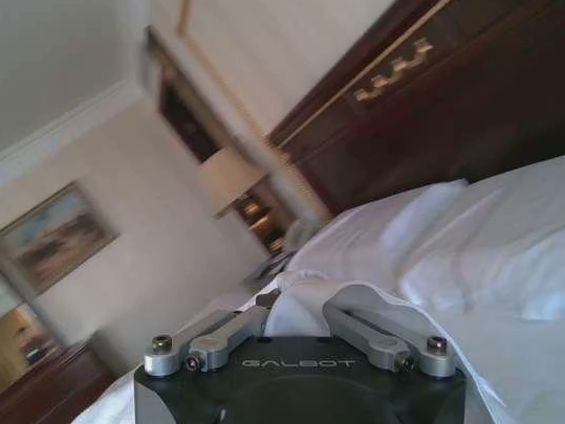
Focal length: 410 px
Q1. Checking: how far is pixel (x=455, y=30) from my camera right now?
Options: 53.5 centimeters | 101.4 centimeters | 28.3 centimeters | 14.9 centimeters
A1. 101.4 centimeters

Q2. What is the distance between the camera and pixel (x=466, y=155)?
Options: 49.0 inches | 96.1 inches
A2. 49.0 inches

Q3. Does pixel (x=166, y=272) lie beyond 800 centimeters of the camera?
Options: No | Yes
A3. No

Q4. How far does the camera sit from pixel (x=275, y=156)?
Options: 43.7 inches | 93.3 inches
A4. 93.3 inches

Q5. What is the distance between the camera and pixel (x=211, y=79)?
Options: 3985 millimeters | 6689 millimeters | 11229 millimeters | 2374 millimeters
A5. 2374 millimeters

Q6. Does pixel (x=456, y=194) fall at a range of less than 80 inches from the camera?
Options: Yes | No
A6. Yes

